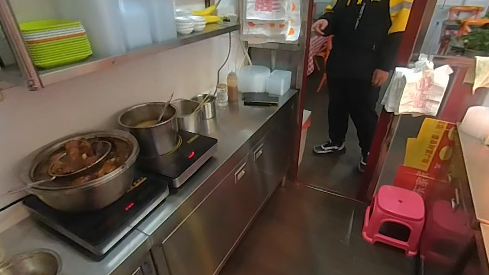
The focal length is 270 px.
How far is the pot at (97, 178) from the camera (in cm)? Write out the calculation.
Opposite edges: (23, 173), (138, 155)
True span ≈ 36.8 cm
Apparent span = √((138 - 23)² + (173 - 155)²) = 116 px
Depth = focal length · true span / apparent span = 270 · 36.8 / 116 = 85.7 cm
